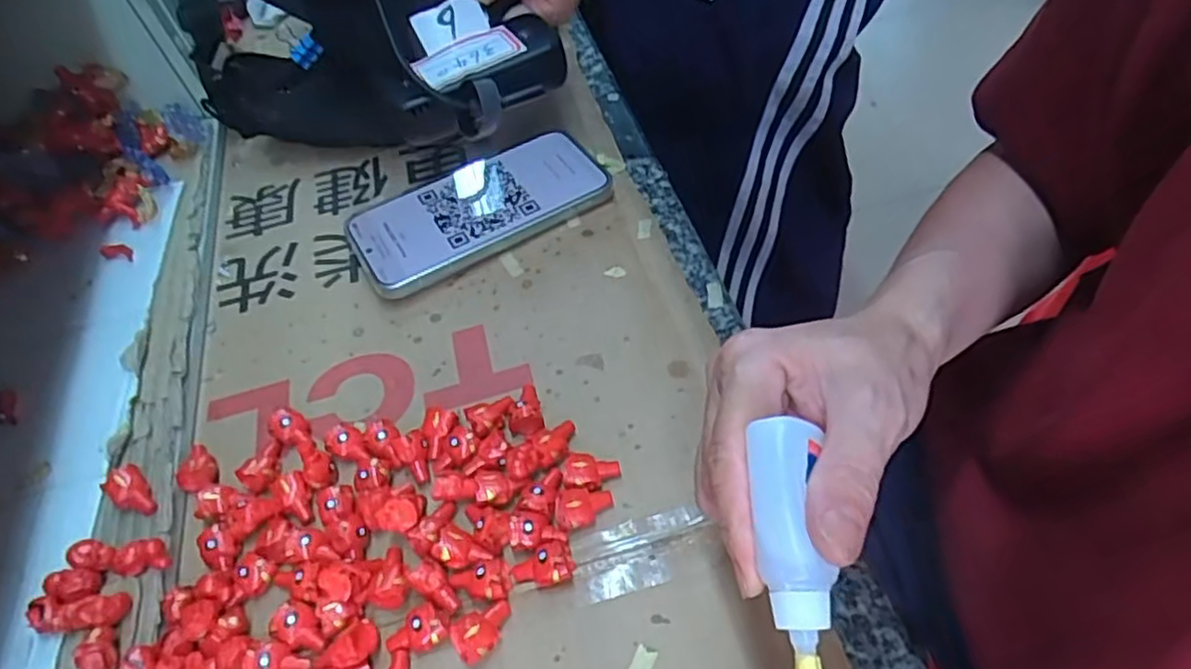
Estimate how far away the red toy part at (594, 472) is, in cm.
32.4
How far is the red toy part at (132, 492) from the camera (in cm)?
33.5
